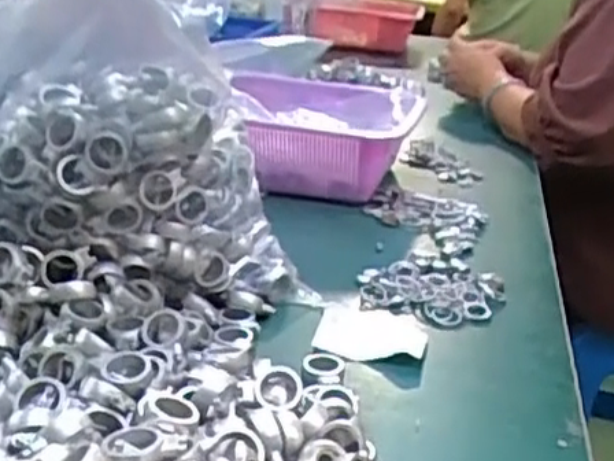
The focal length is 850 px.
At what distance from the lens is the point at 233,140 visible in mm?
626

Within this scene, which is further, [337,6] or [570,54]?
[337,6]

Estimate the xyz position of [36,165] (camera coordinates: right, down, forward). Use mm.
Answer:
(-165, -40, 525)

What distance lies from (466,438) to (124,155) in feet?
0.881

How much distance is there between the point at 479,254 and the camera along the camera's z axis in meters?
0.711

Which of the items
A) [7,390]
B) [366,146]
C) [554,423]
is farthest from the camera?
[366,146]

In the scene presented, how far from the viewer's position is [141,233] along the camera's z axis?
1.847 feet

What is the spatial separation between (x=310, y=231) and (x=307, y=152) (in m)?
0.078

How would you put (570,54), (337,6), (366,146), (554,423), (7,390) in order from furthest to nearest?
1. (337,6)
2. (570,54)
3. (366,146)
4. (554,423)
5. (7,390)

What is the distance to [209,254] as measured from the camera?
0.586 metres

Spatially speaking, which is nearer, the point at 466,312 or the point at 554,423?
the point at 554,423

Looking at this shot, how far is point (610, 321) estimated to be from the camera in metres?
1.155

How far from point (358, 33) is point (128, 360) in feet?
4.161

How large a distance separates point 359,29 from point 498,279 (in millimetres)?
1044

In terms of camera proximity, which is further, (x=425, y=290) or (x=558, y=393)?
(x=425, y=290)

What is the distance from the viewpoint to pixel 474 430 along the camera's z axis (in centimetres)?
48.0

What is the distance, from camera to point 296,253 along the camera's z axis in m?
0.713

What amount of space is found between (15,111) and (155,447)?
0.303 meters

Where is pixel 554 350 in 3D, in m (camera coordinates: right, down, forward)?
(0.171, 0.083, 0.577)

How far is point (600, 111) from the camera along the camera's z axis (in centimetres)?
90.5

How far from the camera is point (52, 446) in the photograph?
343mm

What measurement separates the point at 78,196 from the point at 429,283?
270mm

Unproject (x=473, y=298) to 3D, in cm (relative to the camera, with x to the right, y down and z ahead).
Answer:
(12.3, 5.0, 62.2)
